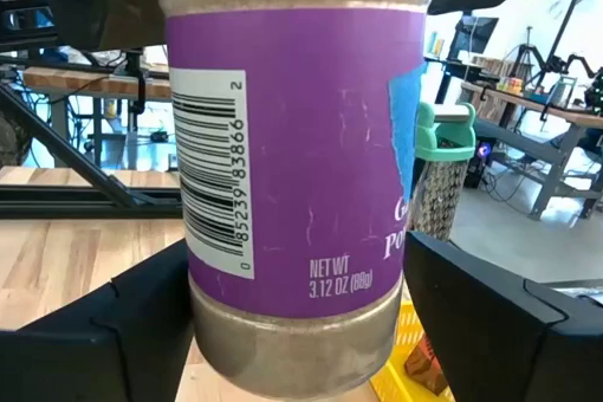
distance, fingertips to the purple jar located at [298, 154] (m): 0.055
